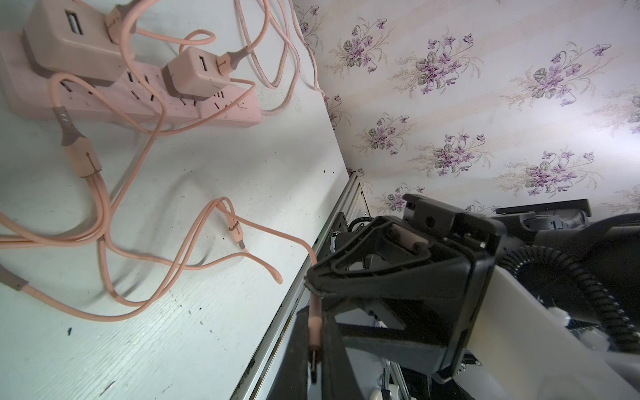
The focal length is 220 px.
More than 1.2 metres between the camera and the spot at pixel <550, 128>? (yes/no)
no
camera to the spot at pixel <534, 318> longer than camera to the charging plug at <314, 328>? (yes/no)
yes
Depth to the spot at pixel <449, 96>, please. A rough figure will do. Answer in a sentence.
The depth of the spot at pixel <449, 96> is 0.59 metres.
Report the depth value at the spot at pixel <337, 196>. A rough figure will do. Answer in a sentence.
The range from the camera to the spot at pixel <337, 196> is 0.60 metres.
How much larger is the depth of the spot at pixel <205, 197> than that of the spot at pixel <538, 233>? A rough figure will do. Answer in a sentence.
The spot at pixel <205, 197> is more remote from the camera than the spot at pixel <538, 233> by 0.10 metres.
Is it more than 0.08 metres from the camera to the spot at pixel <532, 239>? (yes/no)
yes
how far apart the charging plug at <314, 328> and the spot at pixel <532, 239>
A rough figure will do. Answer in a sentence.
Between the charging plug at <314, 328> and the spot at pixel <532, 239>, the distance is 0.18 metres.
